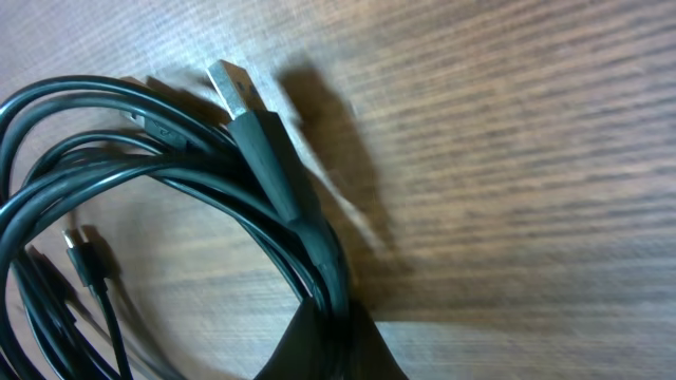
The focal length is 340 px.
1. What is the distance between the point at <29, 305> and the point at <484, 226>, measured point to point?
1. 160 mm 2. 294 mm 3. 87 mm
1.
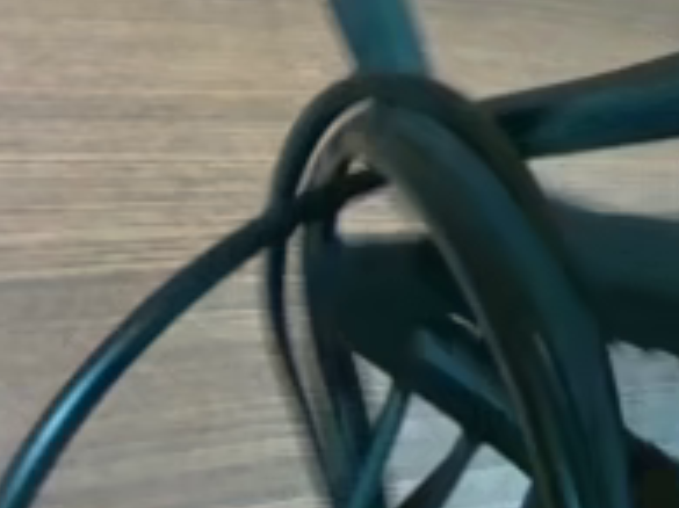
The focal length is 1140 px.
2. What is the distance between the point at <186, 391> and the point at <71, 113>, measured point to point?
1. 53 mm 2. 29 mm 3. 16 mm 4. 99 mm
4.
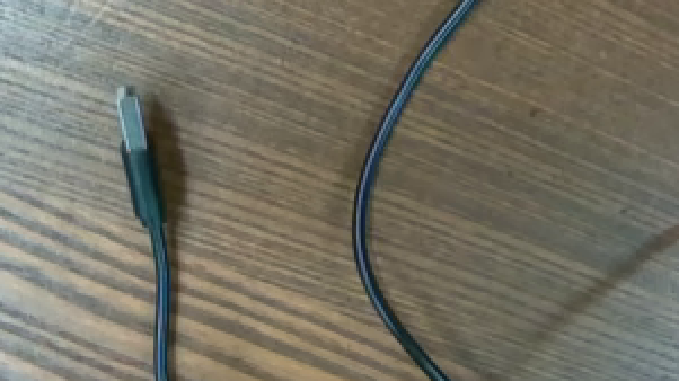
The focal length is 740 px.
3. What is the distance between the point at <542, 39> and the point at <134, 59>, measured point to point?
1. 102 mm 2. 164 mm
1.
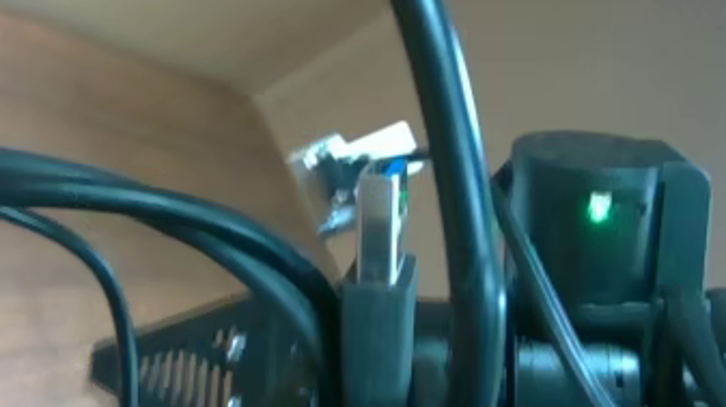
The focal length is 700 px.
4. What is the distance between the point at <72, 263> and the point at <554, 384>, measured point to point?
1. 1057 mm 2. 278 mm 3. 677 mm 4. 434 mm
4.
